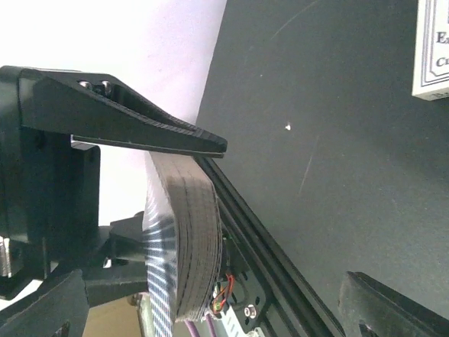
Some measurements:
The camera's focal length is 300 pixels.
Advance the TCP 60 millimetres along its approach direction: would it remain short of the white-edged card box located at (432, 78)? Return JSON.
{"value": true}

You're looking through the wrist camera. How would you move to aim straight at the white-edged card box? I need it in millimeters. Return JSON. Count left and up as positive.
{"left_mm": -126, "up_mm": 52}

